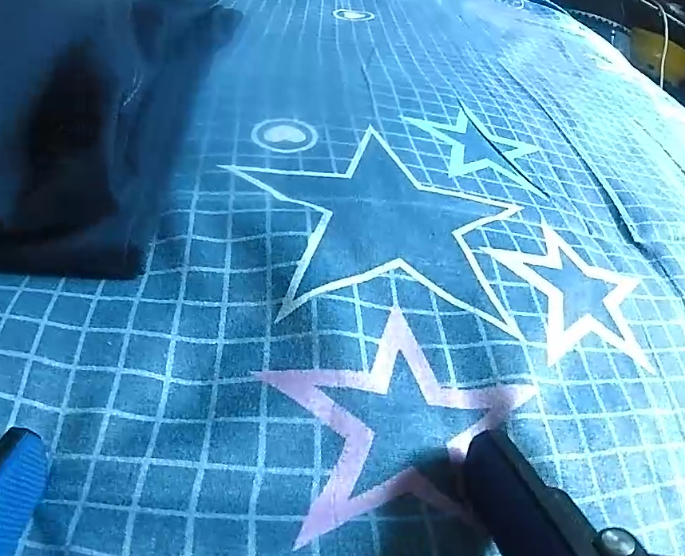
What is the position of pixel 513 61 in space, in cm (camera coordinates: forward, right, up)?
(32.2, 12.9, 15.6)

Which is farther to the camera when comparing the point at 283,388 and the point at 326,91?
the point at 326,91

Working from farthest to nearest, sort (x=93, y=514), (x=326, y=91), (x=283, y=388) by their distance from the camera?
1. (x=326, y=91)
2. (x=283, y=388)
3. (x=93, y=514)

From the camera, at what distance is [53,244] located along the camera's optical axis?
0.12 metres

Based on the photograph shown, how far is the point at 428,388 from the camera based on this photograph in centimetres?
11.3

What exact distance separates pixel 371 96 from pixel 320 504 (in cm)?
18.5

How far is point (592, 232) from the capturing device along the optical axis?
0.17 m

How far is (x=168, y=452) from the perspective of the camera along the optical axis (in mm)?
90

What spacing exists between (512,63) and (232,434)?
1.054 ft

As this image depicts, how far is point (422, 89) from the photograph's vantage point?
0.24 metres

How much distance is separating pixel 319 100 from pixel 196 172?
7.9cm

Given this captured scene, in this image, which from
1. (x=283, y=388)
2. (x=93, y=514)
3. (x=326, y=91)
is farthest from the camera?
(x=326, y=91)

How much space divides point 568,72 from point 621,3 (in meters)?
1.00

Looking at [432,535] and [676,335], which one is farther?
[676,335]

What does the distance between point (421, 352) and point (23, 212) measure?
111 mm

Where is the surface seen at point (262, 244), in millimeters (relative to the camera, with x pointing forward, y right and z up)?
(136, -22, 9)

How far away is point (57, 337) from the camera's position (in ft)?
0.34

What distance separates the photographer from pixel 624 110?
0.30 m

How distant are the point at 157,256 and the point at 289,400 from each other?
55 millimetres

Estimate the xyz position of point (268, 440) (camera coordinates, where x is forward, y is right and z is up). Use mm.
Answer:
(96, -14, -33)

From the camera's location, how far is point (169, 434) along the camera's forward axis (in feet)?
0.30

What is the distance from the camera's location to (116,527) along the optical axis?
0.08m

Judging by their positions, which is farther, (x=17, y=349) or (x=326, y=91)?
(x=326, y=91)
